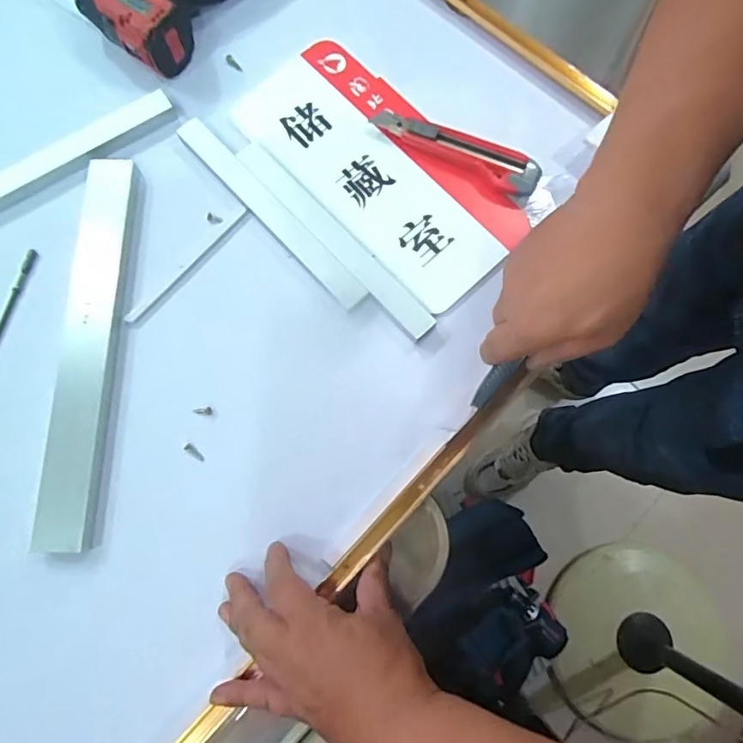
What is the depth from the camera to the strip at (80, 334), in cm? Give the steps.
Edges: (117, 160), (60, 555)
Physical size across the view: about 34.5 cm
Size in the image = sqrt((117 - 60)^2 + (555 - 160)^2) = 399 px
Focal length: about 490 px
Distance from the camera = focal length * physical size / size in the image = 490 * 34.5 / 399 = 42.4 cm
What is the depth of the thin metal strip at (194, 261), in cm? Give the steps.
Edges: (128, 325), (247, 210)
Physical size across the view: about 14.9 cm
Size in the image = sqrt((247 - 128)^2 + (325 - 210)^2) = 165 px
Distance from the camera = focal length * physical size / size in the image = 490 * 14.9 / 165 = 44.2 cm
